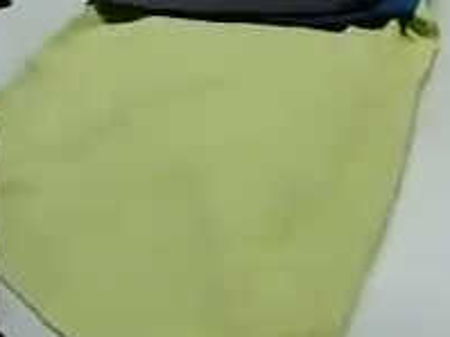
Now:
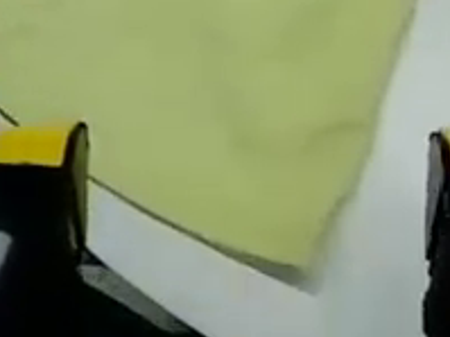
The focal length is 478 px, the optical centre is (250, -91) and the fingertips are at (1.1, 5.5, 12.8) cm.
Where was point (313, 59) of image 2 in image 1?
[291, 265]
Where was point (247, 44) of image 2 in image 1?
[229, 242]
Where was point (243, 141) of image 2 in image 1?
[222, 335]
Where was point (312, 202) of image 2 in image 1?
out of view
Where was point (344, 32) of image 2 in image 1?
[322, 241]
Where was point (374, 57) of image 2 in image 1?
[349, 267]
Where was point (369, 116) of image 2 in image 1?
[342, 323]
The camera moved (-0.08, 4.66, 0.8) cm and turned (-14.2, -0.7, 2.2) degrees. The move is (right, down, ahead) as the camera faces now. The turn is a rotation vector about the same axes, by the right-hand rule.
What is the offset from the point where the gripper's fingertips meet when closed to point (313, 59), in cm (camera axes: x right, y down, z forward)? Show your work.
In image 1: (291, 265)
Lens distortion: too large to triangulate
Estimated depth ≈ 18.6 cm
Right of the camera ≈ 2.5 cm
Down from the camera ≈ 6.1 cm
Offset = (right, down, depth) - fingertips = (2.5, 6.1, 18.6) - (1.1, 5.5, 12.8) = (1.4, 0.6, 5.8) cm
Between the fingers? no
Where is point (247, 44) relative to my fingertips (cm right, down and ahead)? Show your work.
In image 1: (229, 242)
Lens distortion: too large to triangulate
Estimated depth ≈ 20.8 cm
Right of the camera = (x - centre x) * depth / focal length = (247 - 250) * 20.8 / 478 = -0.1 cm
Down from the camera = (y - centre y) * depth / focal length = (44 - (-91)) * 20.8 / 478 = 5.9 cm
Offset = (right, down, depth) - fingertips = (-0.1, 5.9, 20.8) - (1.1, 5.5, 12.8) = (-1.2, 0.4, 8.0) cm
Between the fingers? no
